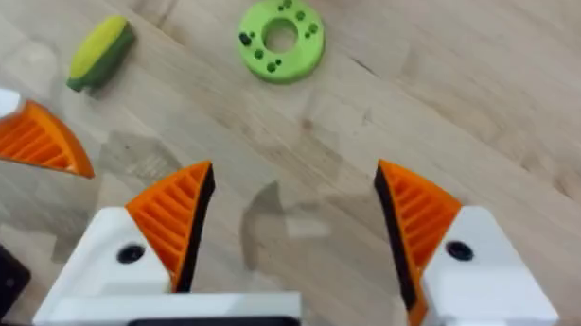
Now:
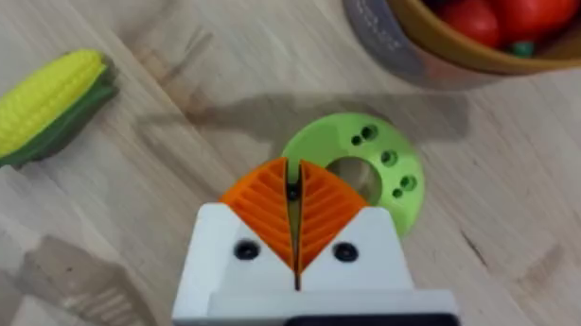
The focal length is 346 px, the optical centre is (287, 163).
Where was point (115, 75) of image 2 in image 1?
[134, 30]
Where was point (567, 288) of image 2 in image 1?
[432, 72]
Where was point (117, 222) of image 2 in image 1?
[149, 111]
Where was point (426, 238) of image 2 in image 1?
[331, 67]
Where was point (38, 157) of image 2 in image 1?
[100, 84]
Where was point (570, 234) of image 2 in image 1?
[419, 39]
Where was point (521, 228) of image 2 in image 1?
[387, 44]
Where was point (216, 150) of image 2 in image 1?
[195, 54]
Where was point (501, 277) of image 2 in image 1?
[387, 77]
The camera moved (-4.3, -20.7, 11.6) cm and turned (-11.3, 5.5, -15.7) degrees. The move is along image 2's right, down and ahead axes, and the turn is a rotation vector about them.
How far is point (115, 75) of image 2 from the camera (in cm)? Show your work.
Match in image 1: (134, 30)
Lens distortion: small
Without the rotation = (134, 30) rotated by (11.3, -5.5, 15.7) degrees = (131, -114)
Parallax in y = -114 − 75 = -189 px
Pixels from centre = -114 − 163 = -277 px
Depth = (focal length × move down − pixels from centre × move ahead) / parallax = (346 × (-20.7) − (-277) × 11.6) / (-189) = (-7162.2 − (-3213.2)) / (-189) = -3949 / (-189) = 20.9 cm
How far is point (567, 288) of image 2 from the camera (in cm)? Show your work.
Match in image 1: (432, 72)
Lens distortion: small
Without the rotation = (432, 72) rotated by (11.3, -5.5, 15.7) degrees = (431, 41)
Parallax in y = 41 − 288 = -247 px
Pixels from centre = 41 − 163 = -122 px
Depth = (focal length × move down − pixels from centre × move ahead) / parallax = (346 × (-20.7) − (-122) × 11.6) / (-247) = (-7162.2 − (-1415.2)) / (-247) = -5747 / (-247) = 23.3 cm
